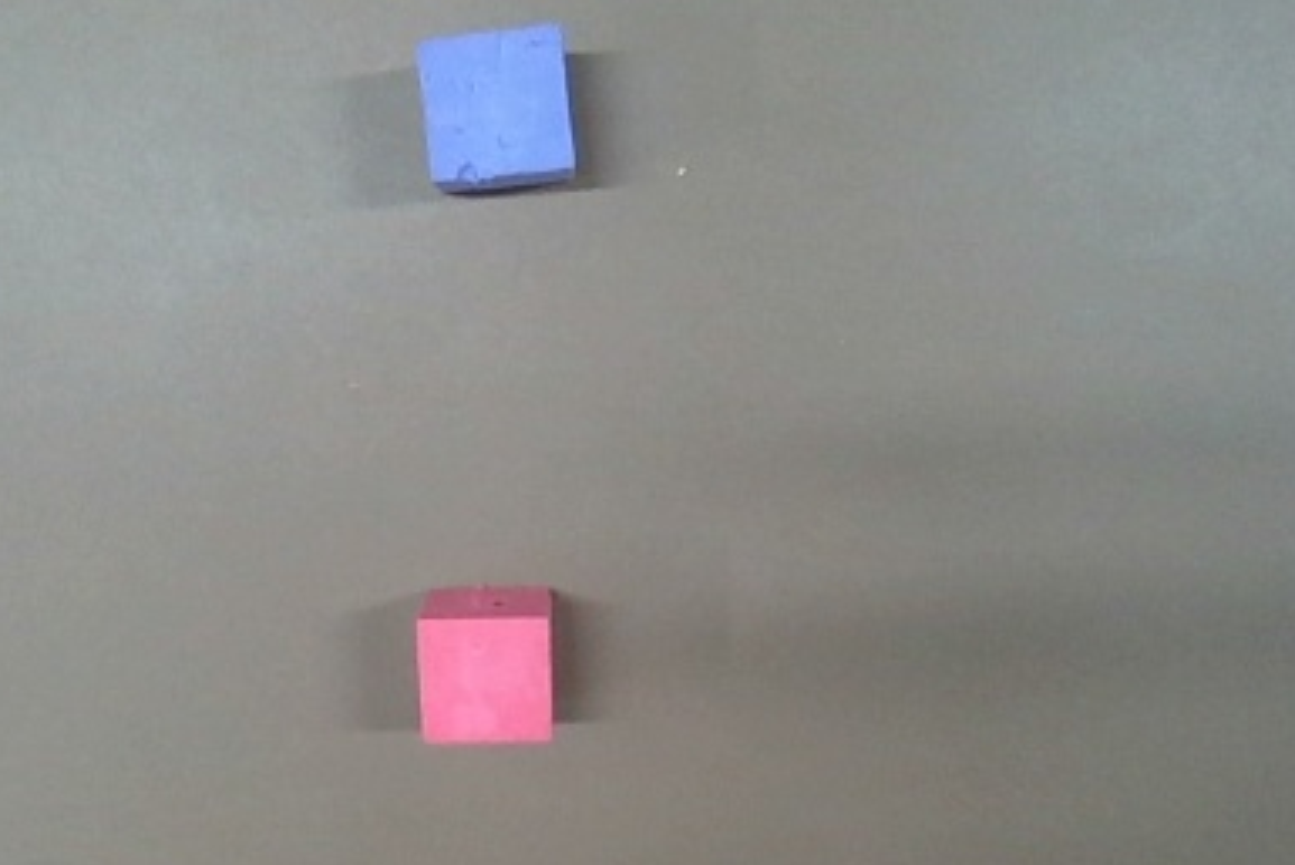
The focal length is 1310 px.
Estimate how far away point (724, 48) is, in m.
0.593
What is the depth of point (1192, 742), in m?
0.647
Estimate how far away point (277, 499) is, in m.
0.640
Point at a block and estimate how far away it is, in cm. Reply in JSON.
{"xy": [499, 82], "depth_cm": 54.4}
